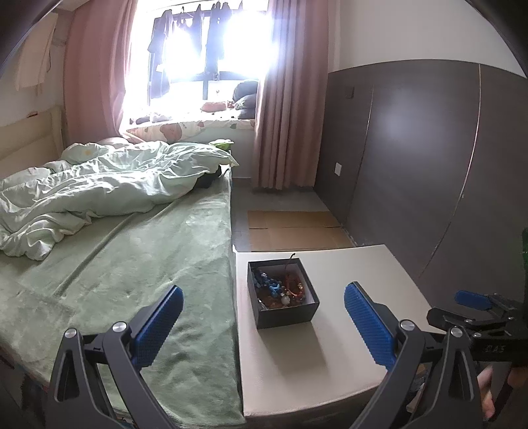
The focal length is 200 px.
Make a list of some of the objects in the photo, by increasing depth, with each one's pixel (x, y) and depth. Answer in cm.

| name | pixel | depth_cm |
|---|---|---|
| black box | [264, 318] | 30.7 |
| flattened cardboard box | [269, 231] | 138.9 |
| pink curtain | [291, 97] | 141.8 |
| dark cushion | [248, 101] | 156.9 |
| dark cushion | [247, 87] | 162.9 |
| dark cushion | [247, 113] | 164.8 |

